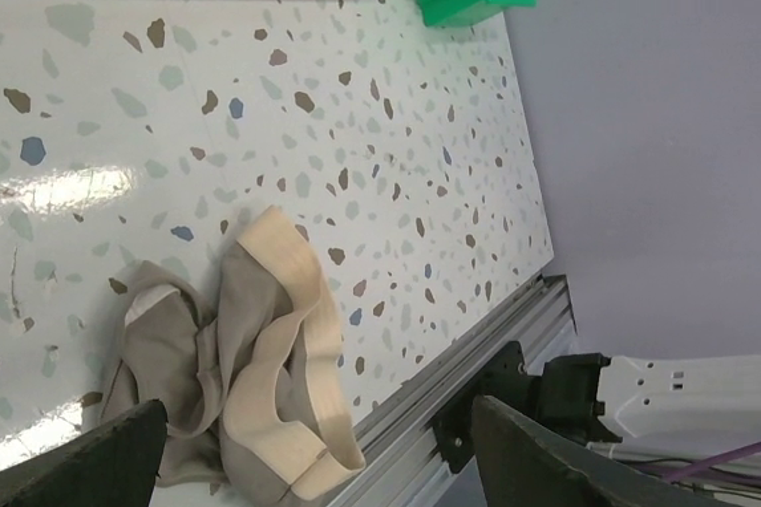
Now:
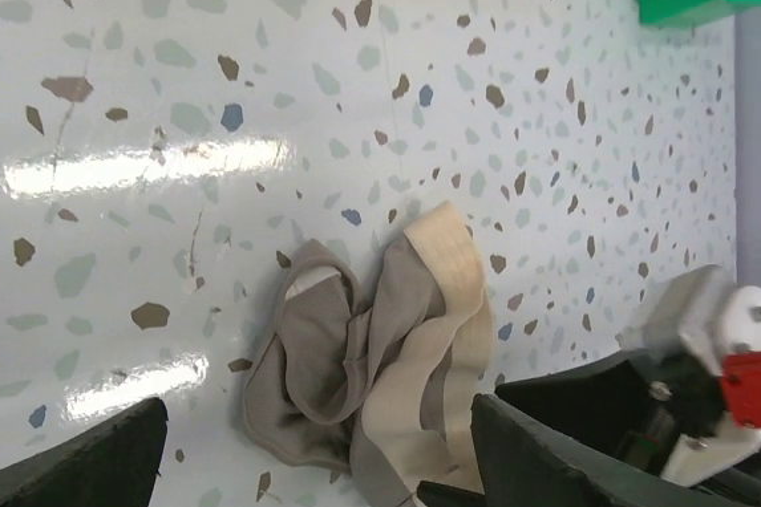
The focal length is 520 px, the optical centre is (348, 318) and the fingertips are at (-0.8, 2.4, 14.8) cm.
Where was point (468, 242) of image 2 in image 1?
[300, 240]
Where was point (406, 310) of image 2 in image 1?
[252, 314]
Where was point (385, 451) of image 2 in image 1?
[256, 451]
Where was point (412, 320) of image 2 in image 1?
[259, 322]
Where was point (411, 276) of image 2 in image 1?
[251, 281]
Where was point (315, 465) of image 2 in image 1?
[190, 481]
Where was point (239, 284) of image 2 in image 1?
[74, 318]
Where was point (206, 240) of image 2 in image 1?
[27, 279]
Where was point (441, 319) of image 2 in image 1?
[289, 316]
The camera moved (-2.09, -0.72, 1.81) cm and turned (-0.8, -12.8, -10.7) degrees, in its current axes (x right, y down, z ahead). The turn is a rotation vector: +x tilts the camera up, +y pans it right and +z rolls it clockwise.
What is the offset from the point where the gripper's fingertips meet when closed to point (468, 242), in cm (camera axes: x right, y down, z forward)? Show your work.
In image 1: (300, 240)
Lens distortion: small
Without the rotation = (300, 240) rotated by (0.8, 12.8, 10.7) degrees = (432, 235)
Parallax in x = 432 − 468 = -36 px
Pixels from centre = 432 − 348 = 84 px
Depth = (focal length × move right − pixels from centre × move ahead) ÷ parallax = (520 × (-2.09) − 84 × 1.81) ÷ (-36) = (-1086.8 − 152.04) ÷ (-36) = -1238.84 ÷ (-36) = 34.4 cm
Right of the camera = (x − centre x) × depth ÷ focal length = (468 − 348) × 34.4 ÷ 520 = 7.9 cm
Down from the camera = (y − centre y) × depth ÷ focal length = (242 − 318) × 34.4 ÷ 520 = -5.0 cm
From the fingertips = (right, down, depth) − fingertips = (7.9, -5.0, 34.4) − (-0.8, 2.4, 14.8) = (8.7, -7.4, 19.6) cm
Would closing now pinch that exact spot? no
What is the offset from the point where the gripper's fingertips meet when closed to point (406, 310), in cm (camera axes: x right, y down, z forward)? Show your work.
In image 1: (252, 314)
Lens distortion: small
Without the rotation = (252, 314) rotated by (0.8, 12.8, 10.7) degrees = (372, 300)
Parallax in x = 372 − 406 = -34 px
Pixels from centre = 372 − 348 = 24 px
Depth = (focal length × move right − pixels from centre × move ahead) ÷ parallax = (520 × (-2.09) − 24 × 1.81) ÷ (-34) = (-1086.8 − 43.44) ÷ (-34) = -1130.24 ÷ (-34) = 33.2 cm
Right of the camera = (x − centre x) × depth ÷ focal length = (406 − 348) × 33.2 ÷ 520 = 3.7 cm
Down from the camera = (y − centre y) × depth ÷ focal length = (310 − 318) × 33.2 ÷ 520 = -0.5 cm
From the fingertips = (right, down, depth) − fingertips = (3.7, -0.5, 33.2) − (-0.8, 2.4, 14.8) = (4.5, -2.9, 18.4) cm
Would closing now pinch that exact spot? no
